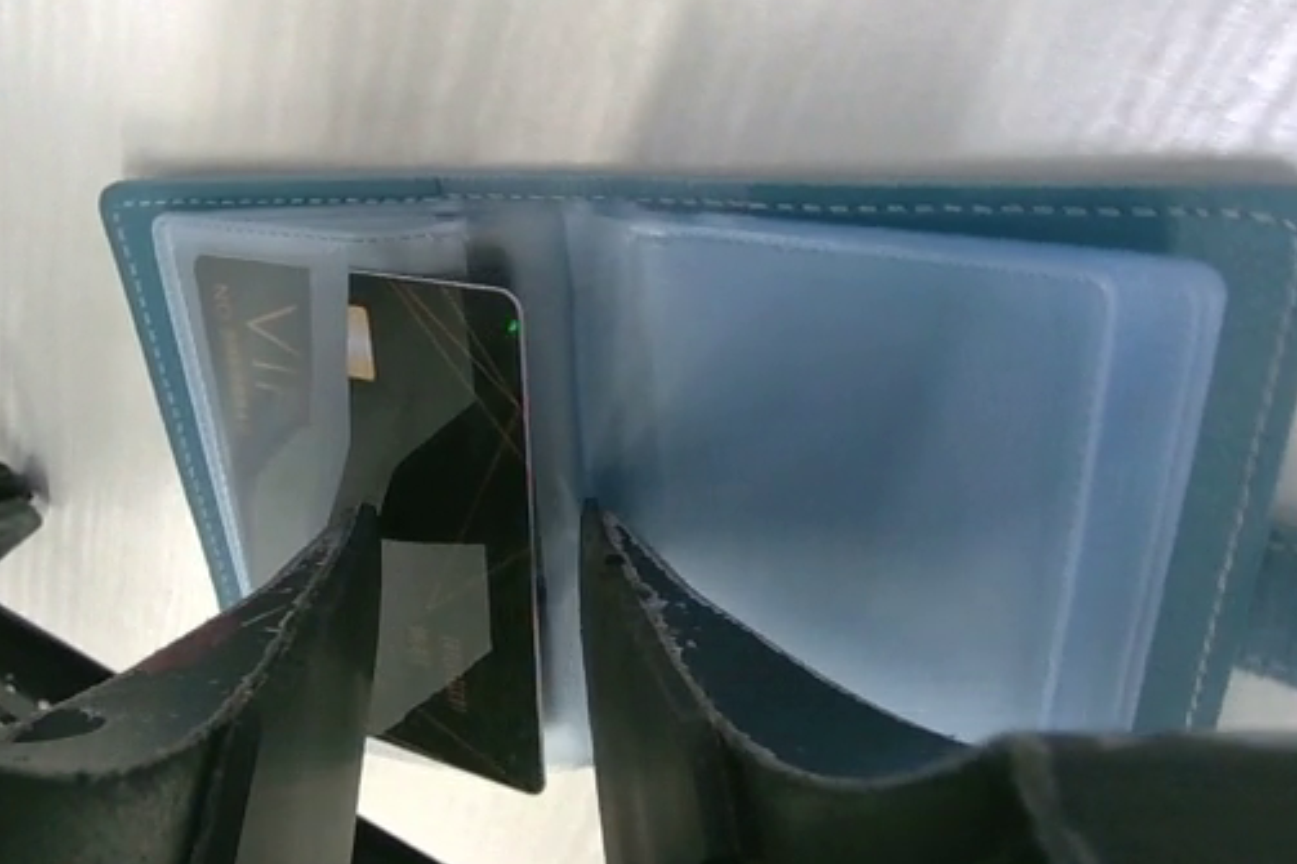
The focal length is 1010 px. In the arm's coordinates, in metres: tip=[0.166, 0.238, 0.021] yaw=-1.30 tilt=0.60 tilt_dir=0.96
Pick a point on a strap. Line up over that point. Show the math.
Strap: pixel (1287, 640)
Spot straight below the gripper: (480, 526)
Gap right in the picture: about 0.103 m
Gap up in the picture: about 0.002 m
Picture right, in the arm's axes = (cos(yaw), sin(yaw)) = (cos(-1.30), sin(-1.30)) = (0.267, -0.964)
Picture up, in the arm's axes = (-sin(yaw), cos(yaw)) = (0.964, 0.267)
Move = gap right * picture right + gap up * picture up = 0.103 * (0.267, -0.964) + 0.002 * (0.964, 0.267) = (0.029, -0.099) m
Goal = tip + move = (0.166, 0.238) + (0.029, -0.099) = (0.195, 0.139) m
Distance to move = sqrt(0.029^2 + (-0.099)^2) = 0.103 m
Lined up before the move (within 0.02 m)? 0.103 >= 0.02, so no
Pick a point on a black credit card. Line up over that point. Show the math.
Black credit card: pixel (439, 413)
Spot straight below the gripper: (480, 526)
Gap right in the picture: about -0.006 m
Gap up in the picture: about 0.017 m
Picture right, in the arm's axes = (cos(yaw), sin(yaw)) = (cos(-1.30), sin(-1.30)) = (0.267, -0.964)
Picture up, in the arm's axes = (-sin(yaw), cos(yaw)) = (0.964, 0.267)
Move = gap right * picture right + gap up * picture up = -0.006 * (0.267, -0.964) + 0.017 * (0.964, 0.267) = (0.015, 0.010) m
Goal = tip + move = (0.166, 0.238) + (0.015, 0.010) = (0.181, 0.248) m
Distance to move = sqrt(0.015^2 + 0.010^2) = 0.018 m
Lined up before the move (within 0.02 m)? 0.018 < 0.02, so yes
